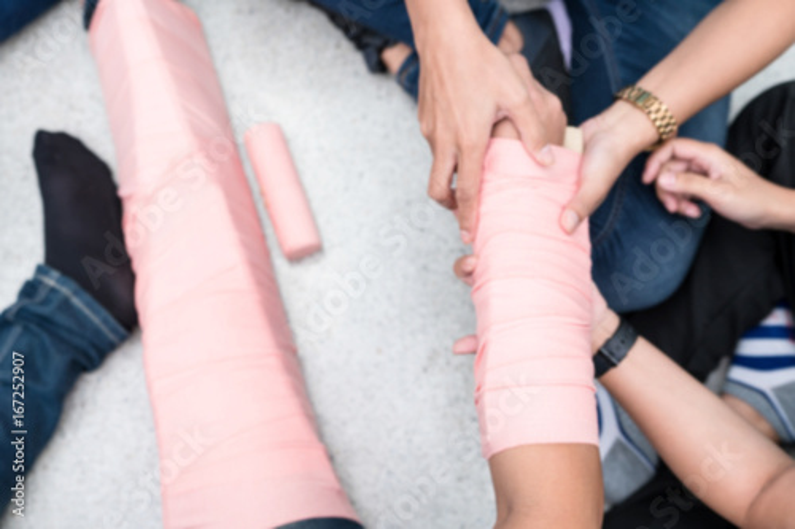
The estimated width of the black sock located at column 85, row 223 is 0.079 metres.
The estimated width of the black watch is 0.019 metres.
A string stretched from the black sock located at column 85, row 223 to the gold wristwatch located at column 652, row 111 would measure 0.537 metres.
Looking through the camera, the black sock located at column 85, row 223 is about 0.756 metres away.
